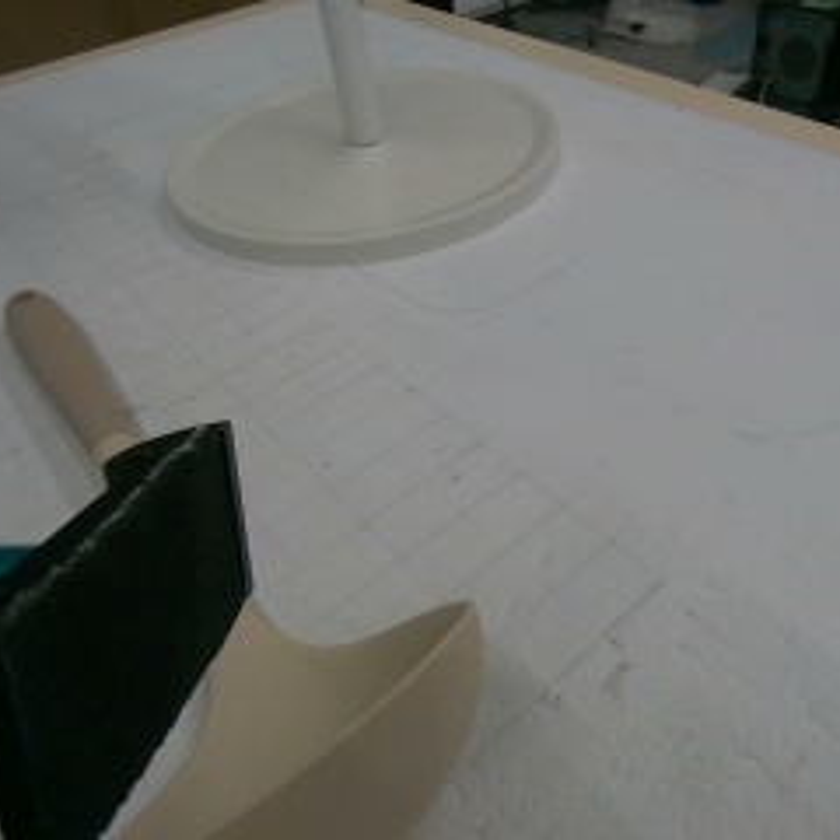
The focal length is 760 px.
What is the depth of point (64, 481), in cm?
25.4
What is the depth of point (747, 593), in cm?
20.8
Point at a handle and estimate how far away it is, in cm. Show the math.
Location: (57, 348)
Endpoints: (47, 389), (95, 354)
Size in the image = sqrt((95 - 47)**2 + (389 - 354)**2) = 59 px
Physical size ~ 2.0 cm
Distance = focal length * physical size / size in the image = 760 * 2.0 / 59 = 25.8 cm
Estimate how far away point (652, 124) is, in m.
0.429
